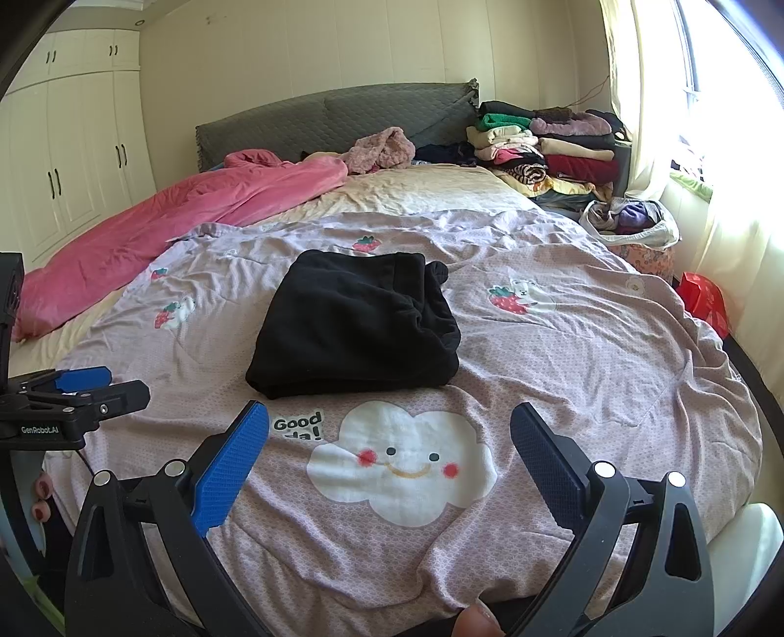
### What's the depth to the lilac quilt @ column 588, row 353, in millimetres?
286

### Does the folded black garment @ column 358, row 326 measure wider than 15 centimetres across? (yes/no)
Yes.

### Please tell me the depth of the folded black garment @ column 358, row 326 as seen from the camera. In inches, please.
10.6

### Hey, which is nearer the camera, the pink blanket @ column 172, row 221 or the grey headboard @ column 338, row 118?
pink blanket

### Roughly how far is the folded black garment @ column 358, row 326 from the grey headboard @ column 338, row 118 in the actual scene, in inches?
81.4

